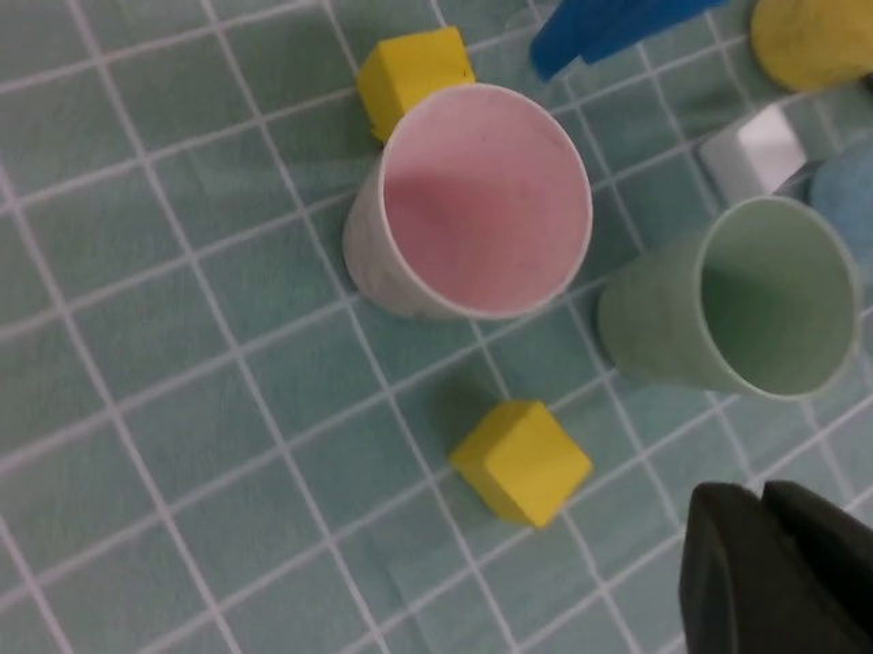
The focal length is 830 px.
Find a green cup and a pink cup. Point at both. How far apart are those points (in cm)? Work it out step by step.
Green cup: pixel (738, 308), depth ≈ 37.1 cm
Pink cup: pixel (471, 205), depth ≈ 35.7 cm
Offset in the image plane ≈ 12.7 cm
Depth offset = 37.1 − 35.7 = 1.4 cm
Total distance = √(offset in the image plane² + depth offset²) = √(12.7² + 1.4²) = 12.8 cm
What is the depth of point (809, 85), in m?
0.457
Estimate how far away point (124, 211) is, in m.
0.336
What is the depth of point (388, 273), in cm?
30.1
